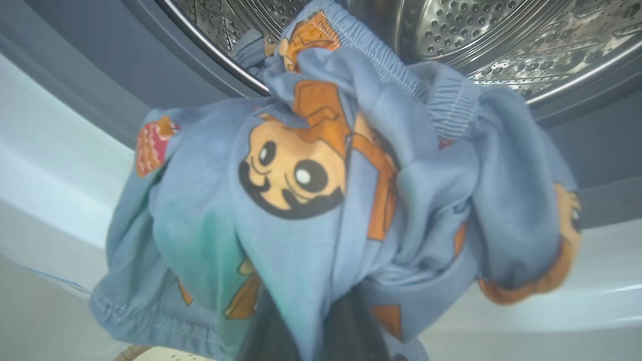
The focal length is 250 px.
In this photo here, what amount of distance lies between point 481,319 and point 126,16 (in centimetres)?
26.3

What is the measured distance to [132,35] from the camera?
0.375 ft

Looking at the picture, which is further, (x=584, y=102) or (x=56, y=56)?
(x=584, y=102)

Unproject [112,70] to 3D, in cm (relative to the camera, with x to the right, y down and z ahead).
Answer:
(-8.8, -4.4, 10.1)

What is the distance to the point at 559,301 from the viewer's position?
0.435ft

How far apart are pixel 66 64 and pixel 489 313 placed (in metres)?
0.25

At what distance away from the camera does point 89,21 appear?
0.10 meters

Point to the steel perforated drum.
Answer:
[477,40]

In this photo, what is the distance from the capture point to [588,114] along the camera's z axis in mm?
109

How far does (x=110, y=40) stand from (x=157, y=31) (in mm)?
33

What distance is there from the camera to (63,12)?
0.09m

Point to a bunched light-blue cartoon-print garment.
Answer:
(321, 201)

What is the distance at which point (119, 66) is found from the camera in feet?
0.34

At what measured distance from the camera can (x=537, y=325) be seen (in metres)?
0.14

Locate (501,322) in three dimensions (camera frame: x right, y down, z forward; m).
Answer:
(0.116, 0.094, 0.147)

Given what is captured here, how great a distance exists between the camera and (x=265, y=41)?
0.25 metres

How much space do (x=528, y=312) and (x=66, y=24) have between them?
271mm
